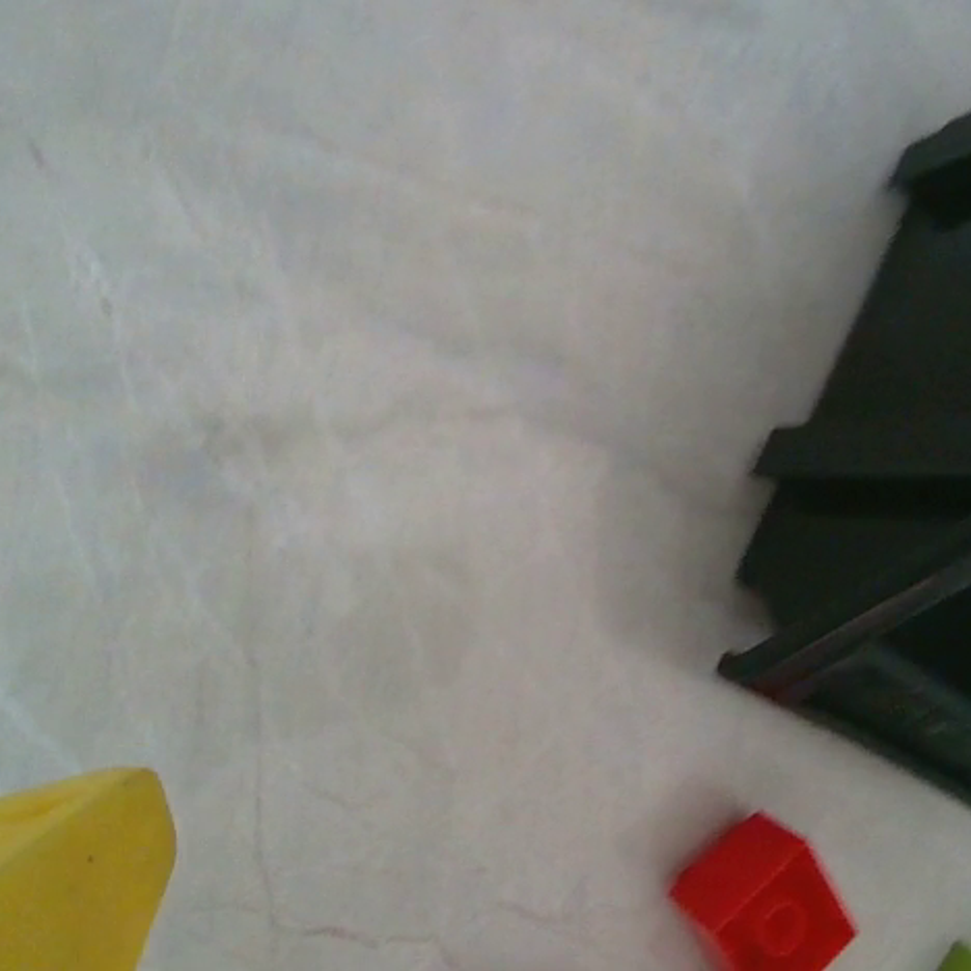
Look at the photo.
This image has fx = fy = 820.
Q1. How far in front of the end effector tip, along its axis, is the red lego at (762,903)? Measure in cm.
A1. 6.0 centimeters.

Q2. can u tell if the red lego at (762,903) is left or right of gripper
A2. Right.

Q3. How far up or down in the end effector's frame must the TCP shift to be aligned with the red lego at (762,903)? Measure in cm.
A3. Down by 9.5 centimeters.

